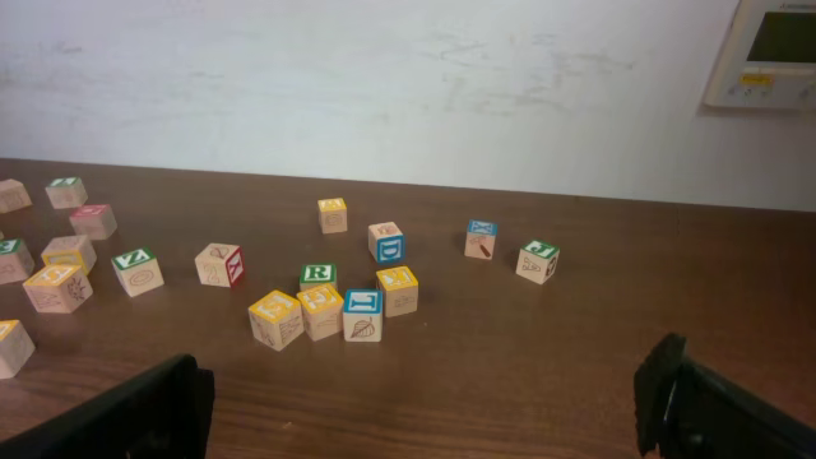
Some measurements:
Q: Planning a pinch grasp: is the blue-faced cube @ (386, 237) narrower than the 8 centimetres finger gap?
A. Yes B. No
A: A
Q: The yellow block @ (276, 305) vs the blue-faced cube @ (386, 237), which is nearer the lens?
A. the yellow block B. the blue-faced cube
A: A
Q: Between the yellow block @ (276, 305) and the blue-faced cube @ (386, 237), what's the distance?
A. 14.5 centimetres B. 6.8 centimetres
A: A
